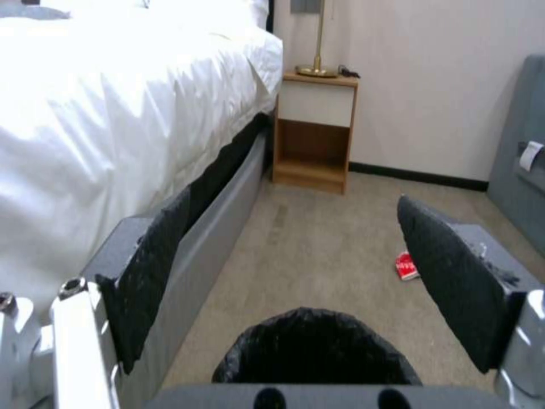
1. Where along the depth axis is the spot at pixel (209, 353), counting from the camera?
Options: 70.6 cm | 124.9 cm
70.6 cm
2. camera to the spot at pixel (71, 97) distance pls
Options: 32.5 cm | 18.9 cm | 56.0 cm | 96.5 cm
32.5 cm
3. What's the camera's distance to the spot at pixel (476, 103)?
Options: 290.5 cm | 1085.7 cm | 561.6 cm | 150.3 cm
150.3 cm
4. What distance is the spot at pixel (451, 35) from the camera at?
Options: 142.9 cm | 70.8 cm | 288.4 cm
142.9 cm
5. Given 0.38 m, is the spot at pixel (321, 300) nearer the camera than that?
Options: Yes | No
No
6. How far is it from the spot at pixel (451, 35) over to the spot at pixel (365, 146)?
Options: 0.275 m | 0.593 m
0.593 m
